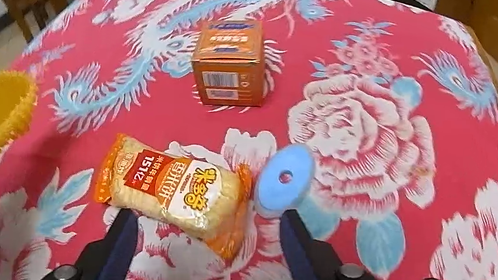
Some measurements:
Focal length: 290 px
**Question:** A person faces the camera. To push the blue disc toward the orange rice-cracker packet near (x=199, y=197), which way should they slide it, their left or right?
**Answer:** right

**Question:** If the arm picks up objects in order from the right of the image to the left, which does it grab first, the orange rice-cracker packet near (x=199, y=197) or the blue disc?
**Answer:** the blue disc

